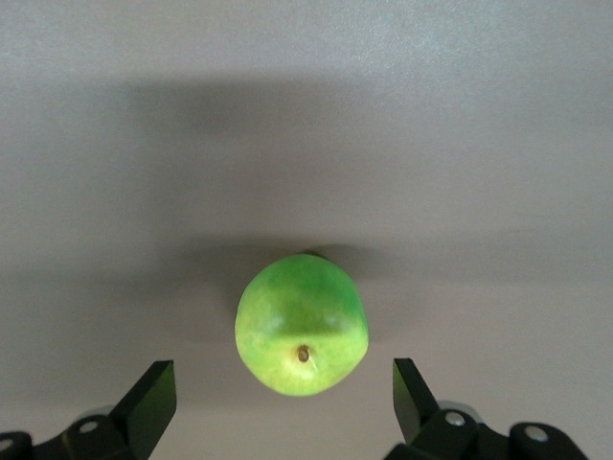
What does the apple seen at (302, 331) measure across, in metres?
approx. 0.082 metres

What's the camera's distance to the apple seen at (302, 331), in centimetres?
approx. 20.0 centimetres

